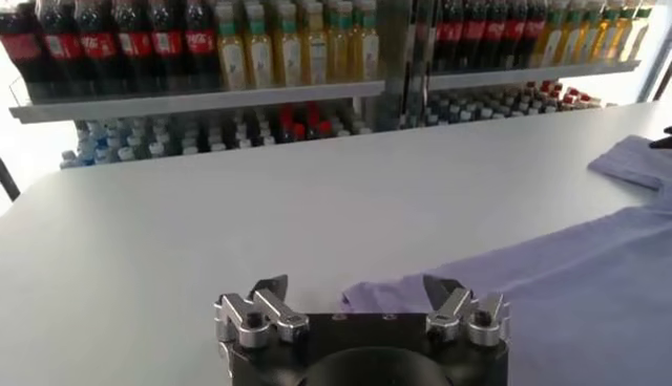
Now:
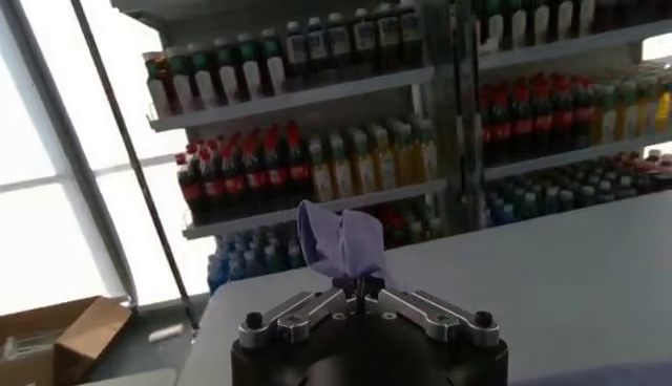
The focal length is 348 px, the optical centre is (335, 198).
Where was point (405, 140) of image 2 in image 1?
[343, 21]
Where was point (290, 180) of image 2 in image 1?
[186, 53]
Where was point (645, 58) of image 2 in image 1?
out of view
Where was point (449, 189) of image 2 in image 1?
[387, 95]
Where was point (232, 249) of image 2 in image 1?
[102, 145]
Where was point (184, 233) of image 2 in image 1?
[14, 112]
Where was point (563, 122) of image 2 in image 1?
[513, 33]
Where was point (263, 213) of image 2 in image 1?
[145, 95]
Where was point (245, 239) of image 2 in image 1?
[121, 134]
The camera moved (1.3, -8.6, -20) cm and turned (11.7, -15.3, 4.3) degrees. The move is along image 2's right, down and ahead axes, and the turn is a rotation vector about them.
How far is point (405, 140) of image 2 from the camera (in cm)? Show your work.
Same point in image 1: (343, 21)
Lens distortion: small
Corrected for the turn = (343, 21) rotated by (-11.7, 15.3, -4.3) degrees = (424, 95)
Disparity in y = 95 − 140 = -45 px
Pixels from centre = 95 − 198 = -103 px
Depth = (focal length × move down − pixels from centre × move ahead) ÷ disparity = (348 × (-8.6) − (-103) × (-20)) ÷ (-45) = (-2992.8 − 2060) ÷ (-45) = -5052.8 ÷ (-45) = 112.3 cm
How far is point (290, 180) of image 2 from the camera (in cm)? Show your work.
Same point in image 1: (186, 53)
Lens distortion: small
Corrected for the turn = (186, 53) rotated by (-11.7, 15.3, -4.3) degrees = (286, 145)
Disparity in y = 145 − 180 = -35 px
Pixels from centre = 145 − 198 = -53 px
Depth = (focal length × move down − pixels from centre × move ahead) ÷ disparity = (348 × (-8.6) − (-53) × (-20)) ÷ (-35) = (-2992.8 − 1060) ÷ (-35) = -4052.8 ÷ (-35) = 115.8 cm
